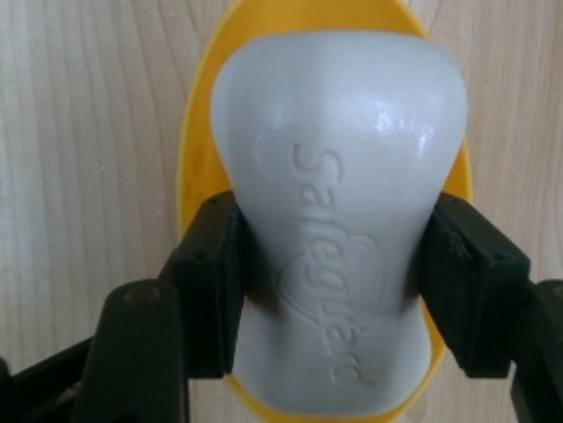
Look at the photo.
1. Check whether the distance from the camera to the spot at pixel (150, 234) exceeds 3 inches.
yes
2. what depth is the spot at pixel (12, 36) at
5.7 inches
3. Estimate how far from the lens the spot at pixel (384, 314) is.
3.4 inches
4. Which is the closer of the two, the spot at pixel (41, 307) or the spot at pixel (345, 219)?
the spot at pixel (345, 219)
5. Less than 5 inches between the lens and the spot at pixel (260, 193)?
yes
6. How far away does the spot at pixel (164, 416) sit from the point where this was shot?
1.9 inches
